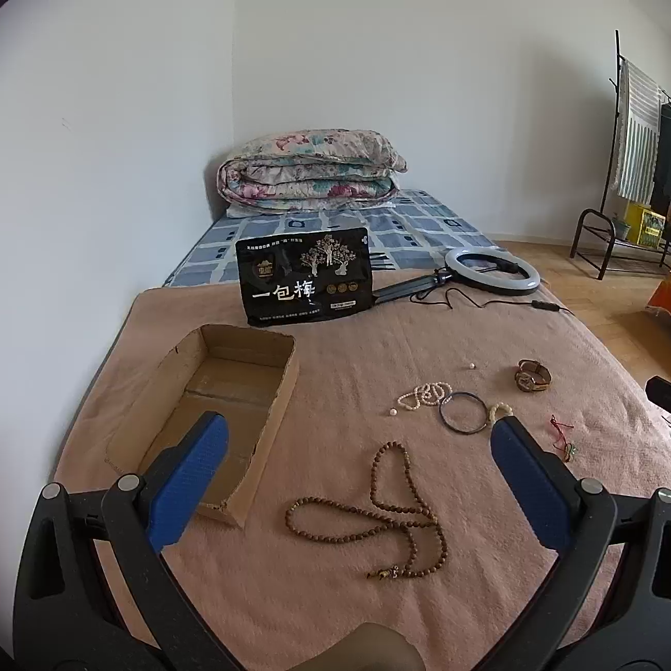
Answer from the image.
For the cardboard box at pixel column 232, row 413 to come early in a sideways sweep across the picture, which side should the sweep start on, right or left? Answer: left
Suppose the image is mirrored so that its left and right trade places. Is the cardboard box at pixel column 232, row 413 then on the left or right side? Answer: right
